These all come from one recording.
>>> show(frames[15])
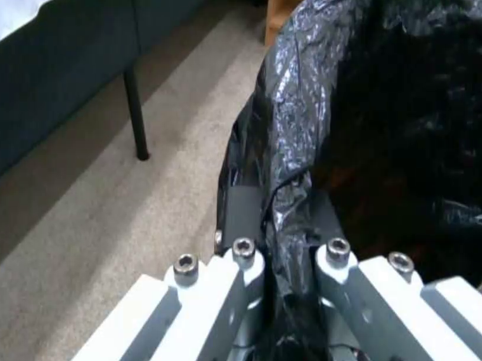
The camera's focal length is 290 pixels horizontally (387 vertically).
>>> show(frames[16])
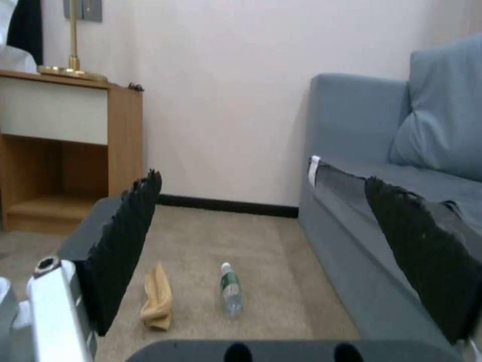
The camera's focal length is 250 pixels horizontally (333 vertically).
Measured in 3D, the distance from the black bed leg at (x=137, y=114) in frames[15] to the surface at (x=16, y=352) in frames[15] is 376 mm.
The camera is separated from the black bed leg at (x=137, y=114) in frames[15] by 629 mm.
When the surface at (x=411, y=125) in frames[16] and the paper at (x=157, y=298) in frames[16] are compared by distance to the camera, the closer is the paper at (x=157, y=298) in frames[16].
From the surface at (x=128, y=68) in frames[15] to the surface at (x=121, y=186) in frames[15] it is 192 mm.
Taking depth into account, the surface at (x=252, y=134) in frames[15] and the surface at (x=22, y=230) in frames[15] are 585 mm apart.
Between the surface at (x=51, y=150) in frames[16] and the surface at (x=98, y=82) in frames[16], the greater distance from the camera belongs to the surface at (x=51, y=150) in frames[16].
